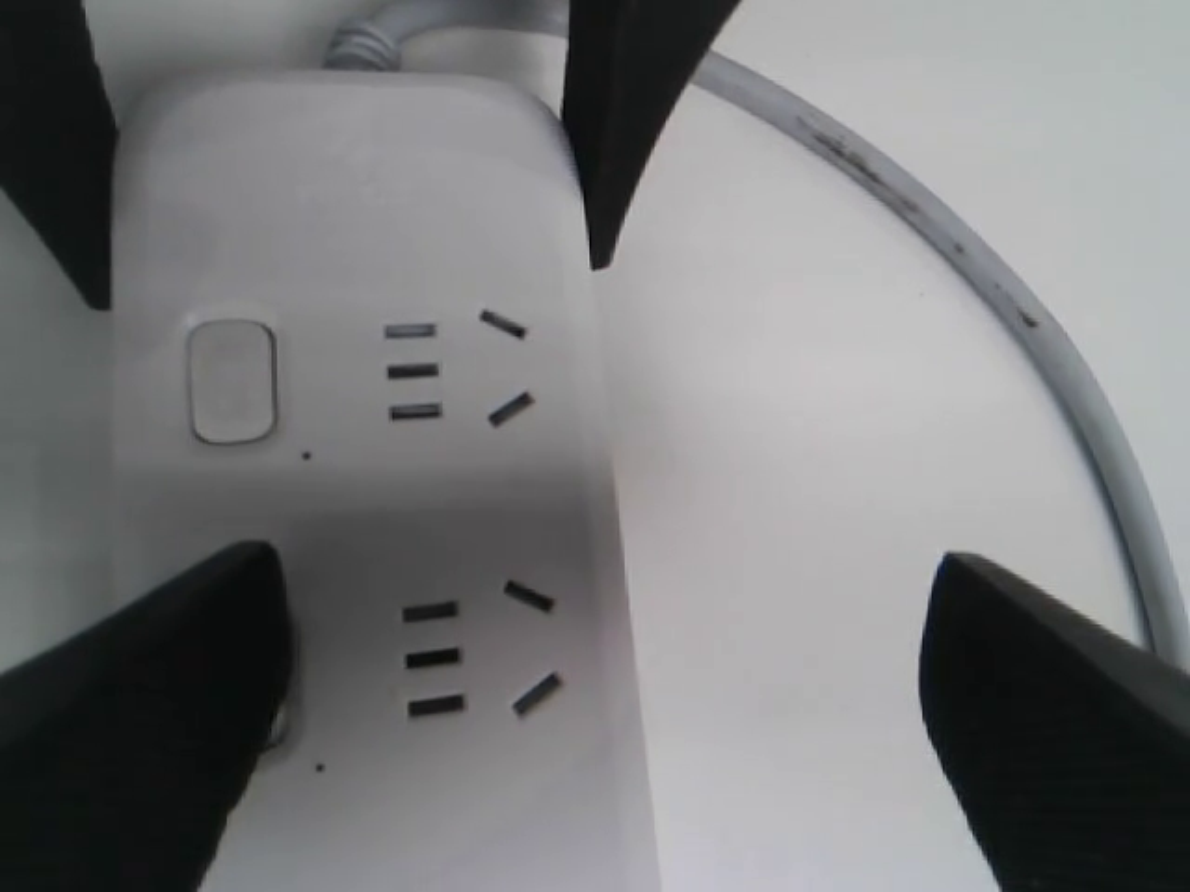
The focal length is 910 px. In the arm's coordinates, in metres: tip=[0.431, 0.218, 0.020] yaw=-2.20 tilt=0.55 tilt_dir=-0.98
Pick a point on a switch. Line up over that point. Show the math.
Switch: at (233, 352)
Going straight down, the gripper lands at: (597, 660)
Gap right in the image ≈ -0.050 m
Gap up in the image ≈ 0.039 m
Image right, in the arm's axes = (cos(yaw), sin(yaw)) = (cos(-2.20), sin(-2.20)) = (-0.589, -0.808)
Image up, in the arm's axes = (-sin(yaw), cos(yaw)) = (0.808, -0.589)
Move = gap right × image right + gap up × image up = -0.050 × (-0.589, -0.808) + 0.039 × (0.808, -0.589) = (0.061, 0.017) m
New position = tip + move = (0.431, 0.218) + (0.061, 0.017) = (0.492, 0.235) m
Length of the move = √(0.061² + 0.017²) = 0.063 m
Lined up already (within 0.02 m)? 0.063 ≥ 0.02, so no
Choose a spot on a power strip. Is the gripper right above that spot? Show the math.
Power strip: at (357, 352)
Going straight down, the gripper lands at: (597, 660)
Gap right in the image ≈ -0.034 m
Gap up in the image ≈ 0.041 m
Image right, in the arm's axes = (cos(yaw), sin(yaw)) = (cos(-2.20), sin(-2.20)) = (-0.589, -0.808)
Image up, in the arm's axes = (-sin(yaw), cos(yaw)) = (0.808, -0.589)
Move = gap right × image right + gap up × image up = -0.034 × (-0.589, -0.808) + 0.041 × (0.808, -0.589) = (0.053, 0.003) m
New position = tip + move = (0.431, 0.218) + (0.053, 0.003) = (0.484, 0.221) m
Length of the move = √(0.053² + 0.003²) = 0.053 m
Lined up (within 0.02 m)? 0.053 ≥ 0.02, so no
